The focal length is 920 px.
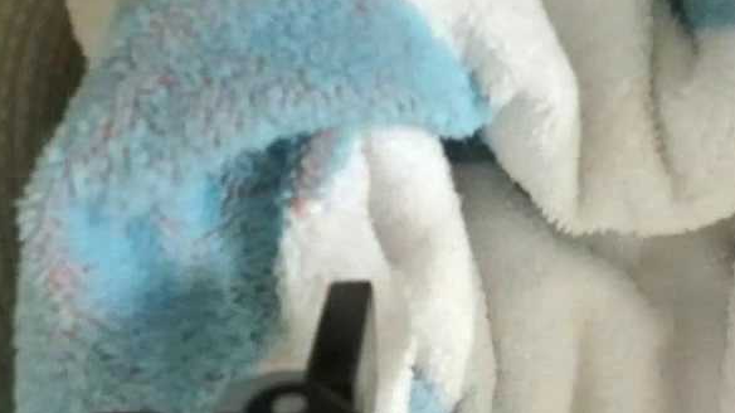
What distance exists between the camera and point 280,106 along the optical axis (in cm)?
15.4

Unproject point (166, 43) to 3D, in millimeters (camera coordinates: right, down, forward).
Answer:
(-32, -26, 155)

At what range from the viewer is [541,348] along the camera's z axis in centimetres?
25.1

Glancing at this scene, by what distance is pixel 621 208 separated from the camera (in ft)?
0.705

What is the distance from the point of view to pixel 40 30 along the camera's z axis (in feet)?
0.873

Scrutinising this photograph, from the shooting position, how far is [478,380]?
25.0cm

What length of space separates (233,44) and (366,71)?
0.88 inches

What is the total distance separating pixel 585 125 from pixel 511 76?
0.036m

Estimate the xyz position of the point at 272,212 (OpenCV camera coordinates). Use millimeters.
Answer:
(-17, 1, 169)

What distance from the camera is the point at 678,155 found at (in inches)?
8.05

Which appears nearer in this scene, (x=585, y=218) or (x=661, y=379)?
(x=585, y=218)

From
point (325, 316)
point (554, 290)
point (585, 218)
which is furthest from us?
point (554, 290)

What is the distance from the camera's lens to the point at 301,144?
6.49 inches

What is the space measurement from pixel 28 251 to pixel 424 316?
0.322 ft

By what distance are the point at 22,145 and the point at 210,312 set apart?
0.133 m

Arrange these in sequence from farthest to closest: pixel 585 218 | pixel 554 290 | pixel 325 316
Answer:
pixel 554 290, pixel 585 218, pixel 325 316

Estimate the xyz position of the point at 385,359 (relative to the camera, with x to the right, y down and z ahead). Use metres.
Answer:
(0.004, 0.033, 0.200)

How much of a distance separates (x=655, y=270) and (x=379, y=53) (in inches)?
5.21

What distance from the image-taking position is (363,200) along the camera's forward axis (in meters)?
0.176

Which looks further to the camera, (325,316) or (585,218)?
(585,218)

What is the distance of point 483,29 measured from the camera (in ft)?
0.575

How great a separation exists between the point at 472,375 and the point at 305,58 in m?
0.124
